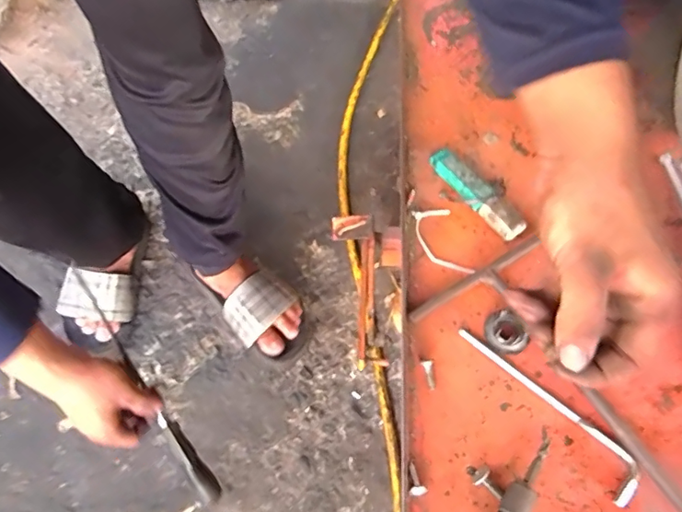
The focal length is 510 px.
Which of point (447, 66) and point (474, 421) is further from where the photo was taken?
point (447, 66)

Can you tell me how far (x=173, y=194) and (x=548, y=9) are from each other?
537 millimetres

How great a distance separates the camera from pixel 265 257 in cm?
87.2

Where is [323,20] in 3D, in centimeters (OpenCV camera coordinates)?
(-4.0, -53.5, 117.0)

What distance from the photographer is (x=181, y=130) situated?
61.0 centimetres

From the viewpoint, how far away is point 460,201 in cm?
45.1

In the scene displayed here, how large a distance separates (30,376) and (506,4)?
474 mm

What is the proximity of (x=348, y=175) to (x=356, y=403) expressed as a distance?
424 mm

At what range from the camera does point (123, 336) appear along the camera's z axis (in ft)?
2.668

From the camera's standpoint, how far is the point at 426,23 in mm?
565

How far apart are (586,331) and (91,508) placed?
713mm

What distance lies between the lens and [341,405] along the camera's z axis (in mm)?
777

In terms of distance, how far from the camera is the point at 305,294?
0.860 m

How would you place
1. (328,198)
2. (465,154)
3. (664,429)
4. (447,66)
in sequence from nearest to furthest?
(664,429), (465,154), (447,66), (328,198)

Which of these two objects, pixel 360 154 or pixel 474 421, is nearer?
pixel 474 421

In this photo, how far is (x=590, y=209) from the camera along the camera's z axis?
25.1 centimetres

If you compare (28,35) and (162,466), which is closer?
(162,466)

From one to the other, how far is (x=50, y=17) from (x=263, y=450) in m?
1.069

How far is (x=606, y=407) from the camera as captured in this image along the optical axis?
0.357m

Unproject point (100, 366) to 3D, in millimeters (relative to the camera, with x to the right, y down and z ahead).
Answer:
(-231, 106, 494)

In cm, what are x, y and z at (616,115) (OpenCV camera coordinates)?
(13.7, -7.0, 25.6)

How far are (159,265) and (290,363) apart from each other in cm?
31.1

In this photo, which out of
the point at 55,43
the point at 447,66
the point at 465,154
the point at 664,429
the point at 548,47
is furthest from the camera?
the point at 55,43
